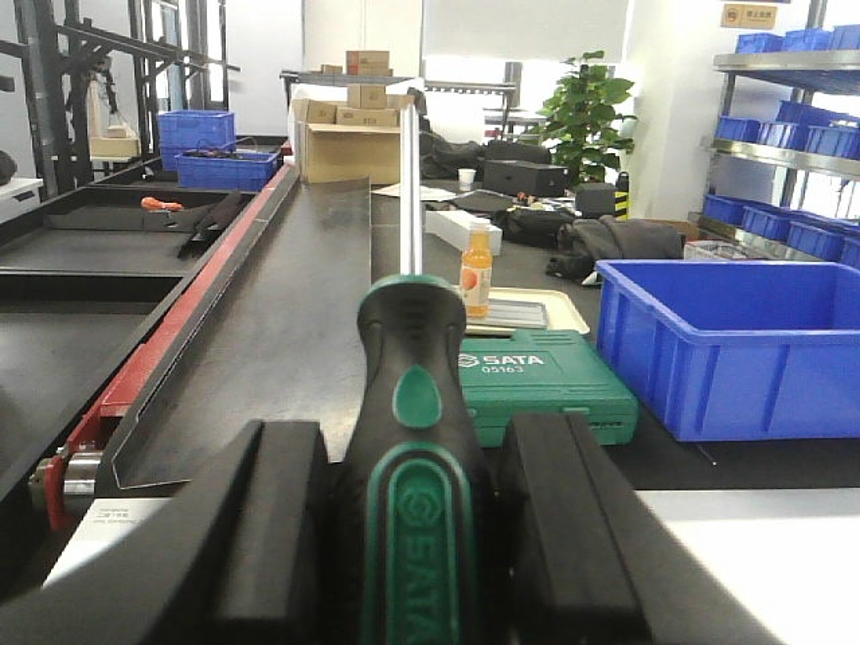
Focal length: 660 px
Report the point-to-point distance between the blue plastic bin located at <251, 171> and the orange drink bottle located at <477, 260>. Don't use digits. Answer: one hundred ninety-five centimetres
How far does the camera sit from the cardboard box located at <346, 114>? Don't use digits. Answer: two hundred seventy-two centimetres
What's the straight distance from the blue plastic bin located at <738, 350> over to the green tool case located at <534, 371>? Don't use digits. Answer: twenty-seven centimetres
